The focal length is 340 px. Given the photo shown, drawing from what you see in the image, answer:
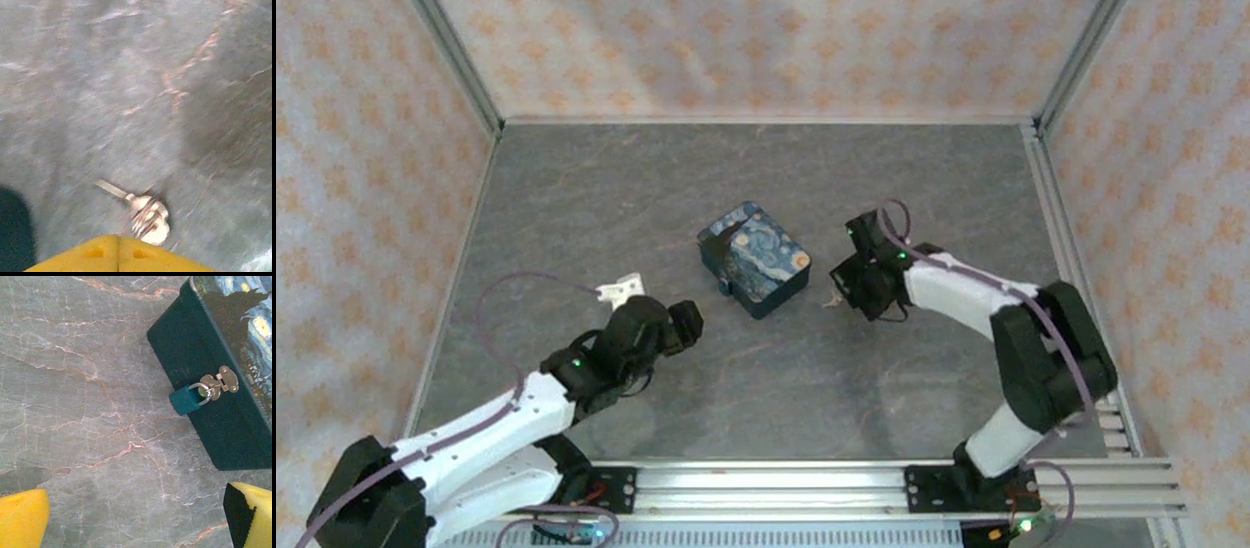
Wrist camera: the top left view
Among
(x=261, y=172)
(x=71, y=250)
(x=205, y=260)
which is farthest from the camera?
(x=205, y=260)

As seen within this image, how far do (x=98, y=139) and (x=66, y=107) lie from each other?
0.017 meters

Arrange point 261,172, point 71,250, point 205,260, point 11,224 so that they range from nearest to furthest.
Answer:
1. point 71,250
2. point 261,172
3. point 205,260
4. point 11,224

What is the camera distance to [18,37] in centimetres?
12.1

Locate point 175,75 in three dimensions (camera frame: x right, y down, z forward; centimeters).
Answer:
(1.2, -1.8, 10.2)

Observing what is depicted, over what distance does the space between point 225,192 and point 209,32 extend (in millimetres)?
50

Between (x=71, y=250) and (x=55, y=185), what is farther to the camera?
(x=55, y=185)

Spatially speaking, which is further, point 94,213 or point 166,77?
point 94,213

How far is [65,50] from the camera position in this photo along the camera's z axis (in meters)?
0.115

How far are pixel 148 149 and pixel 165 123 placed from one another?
1.2cm

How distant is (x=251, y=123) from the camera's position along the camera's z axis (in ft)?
0.324

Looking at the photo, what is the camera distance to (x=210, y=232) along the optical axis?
119 millimetres

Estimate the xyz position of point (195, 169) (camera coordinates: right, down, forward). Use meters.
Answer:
(0.019, 0.011, 0.112)

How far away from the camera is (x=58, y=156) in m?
0.135

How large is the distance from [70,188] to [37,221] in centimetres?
3.1

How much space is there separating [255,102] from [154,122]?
1.26 inches

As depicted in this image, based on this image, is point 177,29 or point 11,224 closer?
point 177,29

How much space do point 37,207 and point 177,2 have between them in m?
0.107

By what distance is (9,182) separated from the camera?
15.4cm

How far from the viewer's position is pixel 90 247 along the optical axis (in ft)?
0.274

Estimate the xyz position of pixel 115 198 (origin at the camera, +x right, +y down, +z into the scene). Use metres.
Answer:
(-0.008, 0.024, 0.131)

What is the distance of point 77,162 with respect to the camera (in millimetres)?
132

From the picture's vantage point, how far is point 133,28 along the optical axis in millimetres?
102
